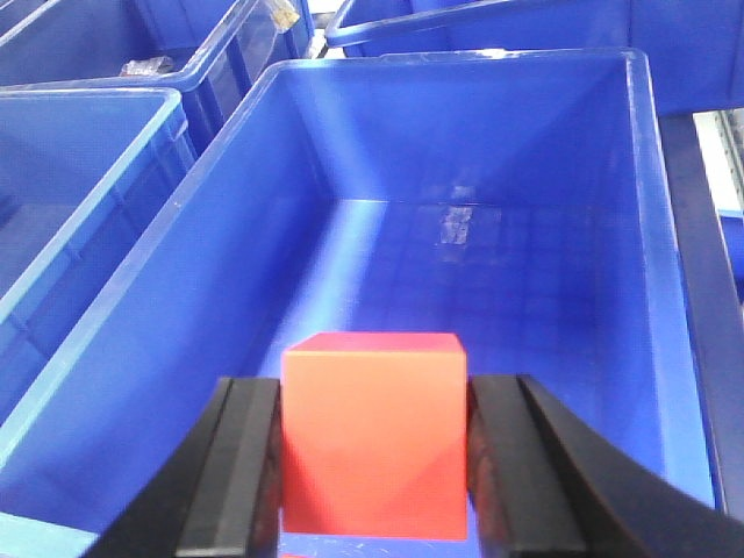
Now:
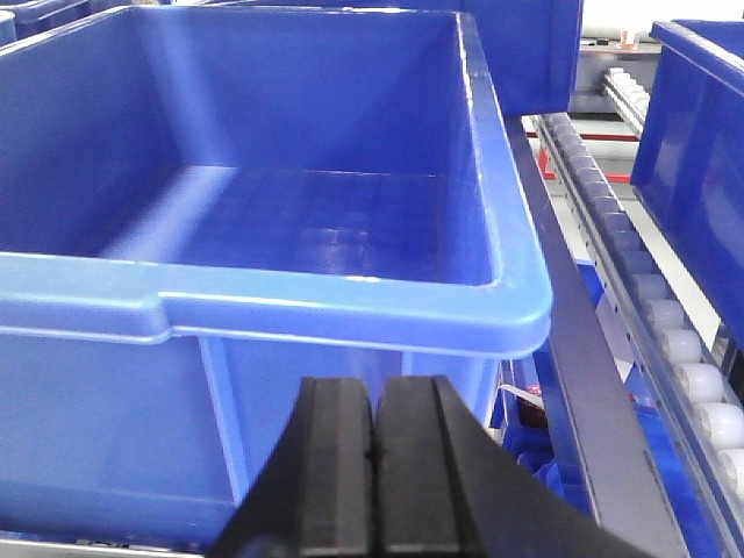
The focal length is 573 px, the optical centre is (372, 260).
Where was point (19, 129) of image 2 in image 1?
[211, 248]
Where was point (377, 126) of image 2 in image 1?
[530, 163]
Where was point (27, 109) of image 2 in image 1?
[215, 226]
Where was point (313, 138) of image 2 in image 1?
[462, 175]
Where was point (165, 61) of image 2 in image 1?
[317, 112]
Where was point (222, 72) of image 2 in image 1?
[372, 120]
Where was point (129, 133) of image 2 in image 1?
[290, 190]
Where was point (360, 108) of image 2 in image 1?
[513, 148]
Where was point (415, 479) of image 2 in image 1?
on the gripper
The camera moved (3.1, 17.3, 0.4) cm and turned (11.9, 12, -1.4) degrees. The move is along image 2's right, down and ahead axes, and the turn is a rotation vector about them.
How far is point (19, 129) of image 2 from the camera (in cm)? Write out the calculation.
Same point in image 1: (211, 248)
Lens distortion: small
With the camera's turn undone = (211, 248) rotated by (-11.9, -12, 1.4) degrees = (65, 367)
Shift in y = 367 - 129 = 238 px
Pixels from centre = 367 - 260 = 107 px
Depth = (focal length * move down - pixels from centre * move ahead) / shift = (573 * 17.3 - 107 * 0.4) / 238 = (9912.9 - 42.8) / 238 = 9870.1 / 238 = 41.5 cm
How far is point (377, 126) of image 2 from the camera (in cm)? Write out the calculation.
Same point in image 1: (530, 163)
Lens distortion: small
With the camera's turn undone = (530, 163) rotated by (-11.9, -12, 1.4) degrees = (405, 287)
Shift in y = 287 - 126 = 161 px
Pixels from centre = 287 - 260 = 27 px
Depth = (focal length * move down - pixels from centre * move ahead) / shift = (573 * 17.3 - 27 * 0.4) / 161 = (9912.9 - 10.8) / 161 = 9902.1 / 161 = 61.5 cm
